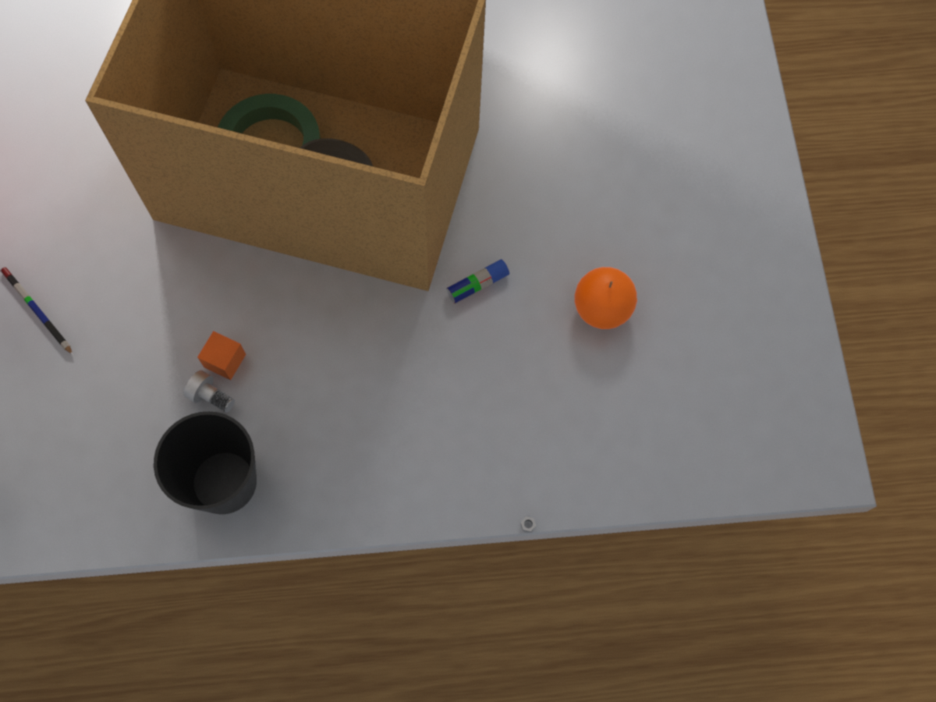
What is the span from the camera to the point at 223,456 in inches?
39.58

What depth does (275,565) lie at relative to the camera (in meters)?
1.59

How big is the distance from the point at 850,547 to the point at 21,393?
1.22m

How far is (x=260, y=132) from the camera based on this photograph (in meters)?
1.13

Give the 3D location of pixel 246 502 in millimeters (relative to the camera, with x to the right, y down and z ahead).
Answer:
(-209, 143, 984)

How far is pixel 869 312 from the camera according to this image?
1755mm

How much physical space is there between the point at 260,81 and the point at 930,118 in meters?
1.30

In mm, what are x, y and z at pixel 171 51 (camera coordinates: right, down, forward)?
(-289, -291, 1019)

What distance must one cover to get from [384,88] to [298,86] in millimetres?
107

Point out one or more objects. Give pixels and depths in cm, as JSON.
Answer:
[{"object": "bolt", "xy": [207, 391], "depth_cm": 100.8}, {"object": "block", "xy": [221, 355], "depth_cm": 101.3}]

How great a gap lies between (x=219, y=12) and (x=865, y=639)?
1.26m

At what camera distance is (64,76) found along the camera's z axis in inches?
45.41

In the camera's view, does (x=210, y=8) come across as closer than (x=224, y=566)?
Yes

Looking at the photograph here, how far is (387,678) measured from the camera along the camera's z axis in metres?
1.54

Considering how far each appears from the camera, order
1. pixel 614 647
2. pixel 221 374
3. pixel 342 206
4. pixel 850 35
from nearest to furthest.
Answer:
pixel 342 206 < pixel 221 374 < pixel 614 647 < pixel 850 35

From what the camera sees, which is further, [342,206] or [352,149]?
[352,149]

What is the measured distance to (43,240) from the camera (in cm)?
108.4

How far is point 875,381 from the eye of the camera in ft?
5.62
